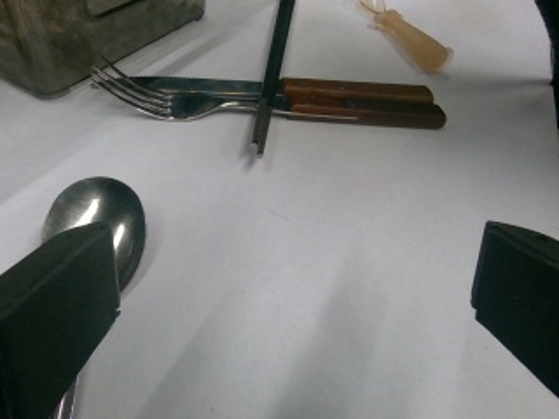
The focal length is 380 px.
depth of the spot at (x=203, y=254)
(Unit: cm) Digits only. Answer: 15.1
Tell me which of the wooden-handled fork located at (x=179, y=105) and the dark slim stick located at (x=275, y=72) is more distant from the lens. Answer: dark slim stick
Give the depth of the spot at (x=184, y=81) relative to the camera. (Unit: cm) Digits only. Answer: 21.7
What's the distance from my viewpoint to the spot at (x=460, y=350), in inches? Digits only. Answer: 5.7
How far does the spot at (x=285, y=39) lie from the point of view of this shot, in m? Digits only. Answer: 0.274
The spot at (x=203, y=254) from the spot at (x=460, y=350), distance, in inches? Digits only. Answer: 4.1
